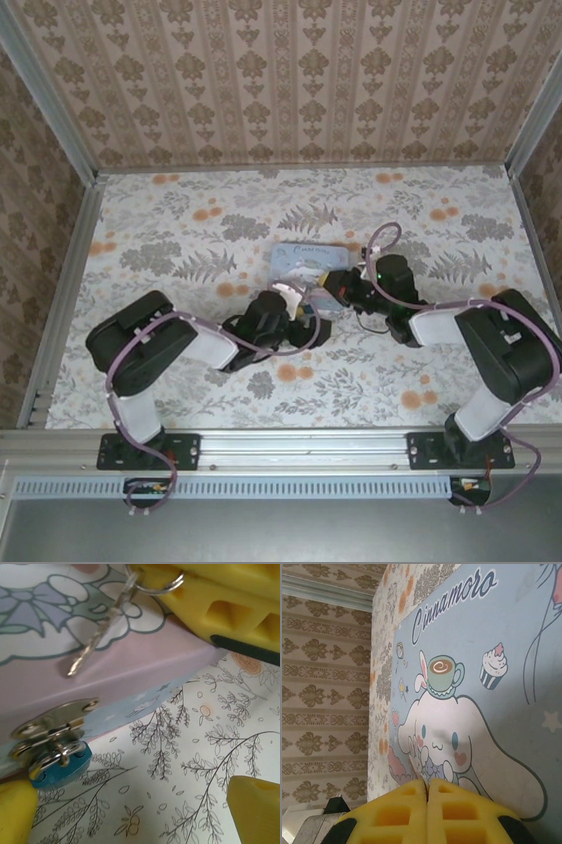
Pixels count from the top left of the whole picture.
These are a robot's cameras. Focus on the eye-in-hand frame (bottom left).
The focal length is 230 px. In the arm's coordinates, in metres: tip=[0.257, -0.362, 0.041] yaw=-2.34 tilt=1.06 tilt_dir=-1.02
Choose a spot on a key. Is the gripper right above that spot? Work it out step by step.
Key: pixel (98, 640)
Going straight down, the gripper lands at: (112, 797)
Error right in the image ≈ -0.031 m
Error up in the image ≈ 0.022 m
Image right, in the arm's axes = (cos(yaw), sin(yaw)) = (cos(-2.34), sin(-2.34)) = (-0.696, -0.718)
Image up, in the arm's axes = (-sin(yaw), cos(yaw)) = (0.718, -0.696)
Move = error right * image right + error up * image up = -0.031 * (-0.696, -0.718) + 0.022 * (0.718, -0.696) = (0.037, 0.007) m
Goal = tip + move = (0.257, -0.362) + (0.037, 0.007) = (0.294, -0.355) m
Distance to move = sqrt(0.037^2 + 0.007^2) = 0.038 m
Lined up (within 0.02 m)? 0.038 >= 0.02, so no
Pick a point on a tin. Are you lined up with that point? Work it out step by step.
Tin: pixel (9, 689)
Going straight down, the gripper lands at: (112, 797)
Error right in the image ≈ -0.047 m
Error up in the image ≈ 0.006 m
Image right, in the arm's axes = (cos(yaw), sin(yaw)) = (cos(-2.34), sin(-2.34)) = (-0.696, -0.718)
Image up, in the arm's axes = (-sin(yaw), cos(yaw)) = (0.718, -0.696)
Move = error right * image right + error up * image up = -0.047 * (-0.696, -0.718) + 0.006 * (0.718, -0.696) = (0.037, 0.030) m
Goal = tip + move = (0.257, -0.362) + (0.037, 0.030) = (0.294, -0.332) m
Distance to move = sqrt(0.037^2 + 0.030^2) = 0.048 m
Lined up (within 0.02 m)? 0.048 >= 0.02, so no
